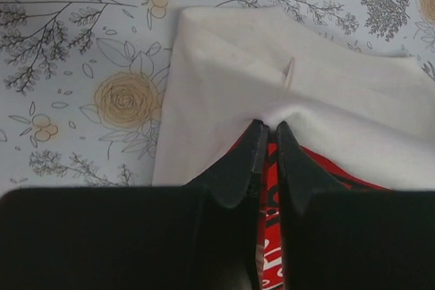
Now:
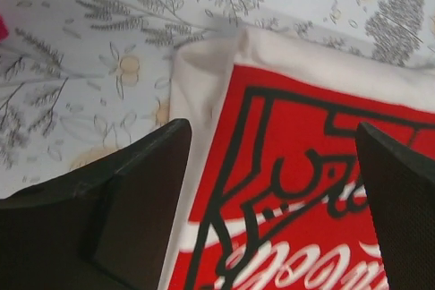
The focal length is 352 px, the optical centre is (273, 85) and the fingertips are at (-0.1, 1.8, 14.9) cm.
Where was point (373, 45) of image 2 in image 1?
[367, 14]
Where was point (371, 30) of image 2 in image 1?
[364, 0]
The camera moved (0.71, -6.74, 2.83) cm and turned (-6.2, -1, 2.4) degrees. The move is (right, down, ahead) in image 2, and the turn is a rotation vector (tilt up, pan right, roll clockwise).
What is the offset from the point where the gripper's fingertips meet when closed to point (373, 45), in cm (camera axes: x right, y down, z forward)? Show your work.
In image 1: (367, 14)
Lens distortion: small
With the camera's turn undone = (367, 14) rotated by (6.2, 1, -2.4) degrees = (372, -31)
Shift in y = -31 - 45 = -76 px
Pixels from centre = -31 - 85 = -116 px
Depth = (focal length · move down - pixels from centre · move ahead) / shift = (352 · (-6.74) - (-116) · 2.83) / (-76) = (-2372.48 - (-328.28)) / (-76) = -2044.2 / (-76) = 26.9 cm
Right of the camera = (x - centre x) · depth / focal length = (373 - 273) · 26.9 / 352 = 7.6 cm
Down from the camera = (y - centre y) · depth / focal length = (45 - 85) · 26.9 / 352 = -3.1 cm
From the fingertips = (right, down, depth) - fingertips = (7.6, -3.1, 26.9) - (-0.1, 1.8, 14.9) = (7.7, -4.9, 12.0) cm
Between the fingers? no
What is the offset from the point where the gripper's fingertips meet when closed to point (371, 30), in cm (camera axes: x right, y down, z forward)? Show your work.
In image 1: (364, 0)
Lens distortion: small
With the camera's turn undone = (364, 0) rotated by (6.2, 1, -2.4) degrees = (369, -46)
Shift in y = -46 - 30 = -76 px
Pixels from centre = -46 - 85 = -131 px
Depth = (focal length · move down - pixels from centre · move ahead) / shift = (352 · (-6.74) - (-131) · 2.83) / (-76) = (-2372.48 - (-370.73)) / (-76) = -2001.75 / (-76) = 26.3 cm
Right of the camera = (x - centre x) · depth / focal length = (371 - 273) · 26.3 / 352 = 7.3 cm
Down from the camera = (y - centre y) · depth / focal length = (30 - 85) · 26.3 / 352 = -4.1 cm
From the fingertips = (right, down, depth) - fingertips = (7.3, -4.1, 26.3) - (-0.1, 1.8, 14.9) = (7.4, -5.9, 11.4) cm
Between the fingers? no
